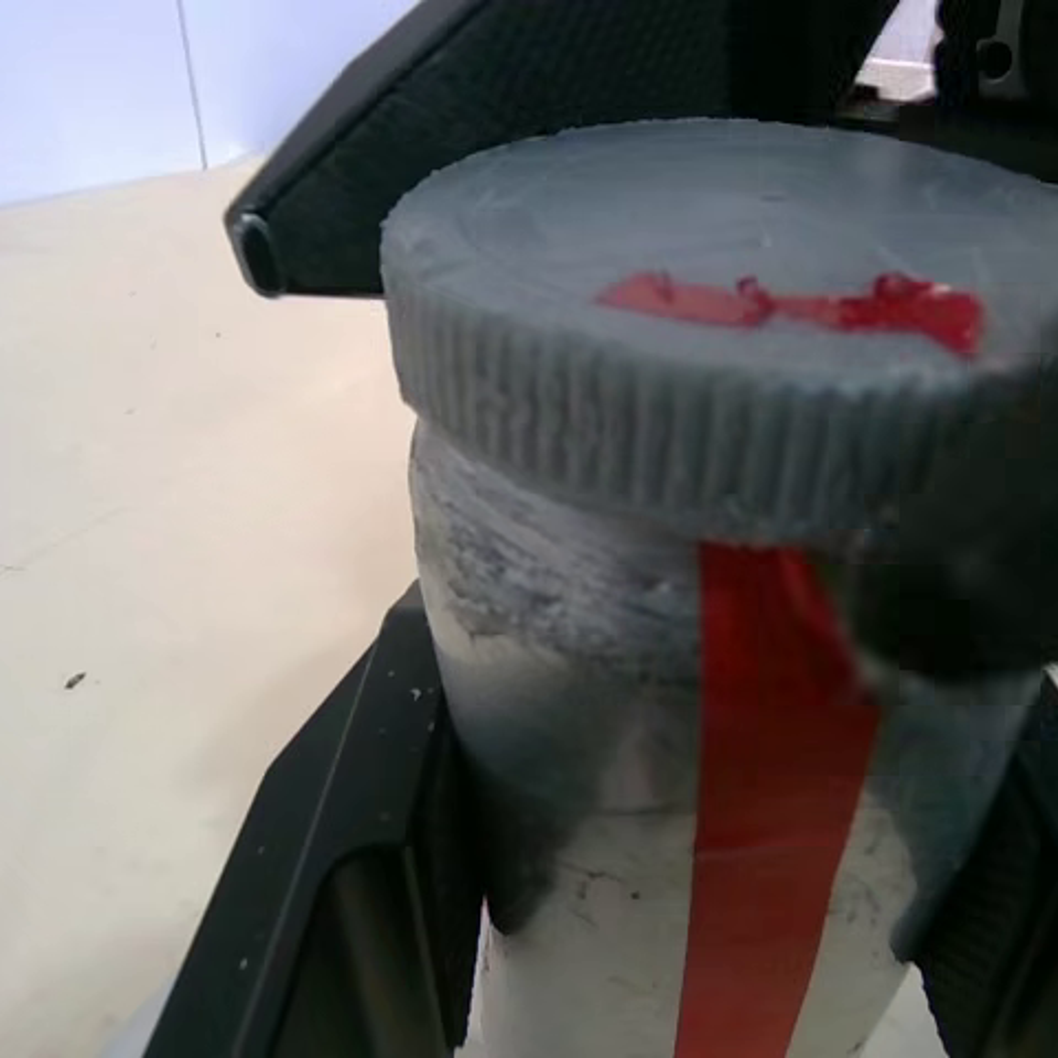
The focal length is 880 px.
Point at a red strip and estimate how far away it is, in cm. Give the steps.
Pixel: (785, 704)
Edges: (699, 801), (853, 809)
Span in pixels = sqrt((853 - 699)^2 + (809 - 801)^2) = 154 px
Real span: about 1.0 cm
Distance = focal length * real span / span in pixels = 880 * 1.0 / 154 = 5.7 cm
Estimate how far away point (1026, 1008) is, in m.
0.062
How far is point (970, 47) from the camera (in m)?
0.098
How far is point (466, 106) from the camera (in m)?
0.065
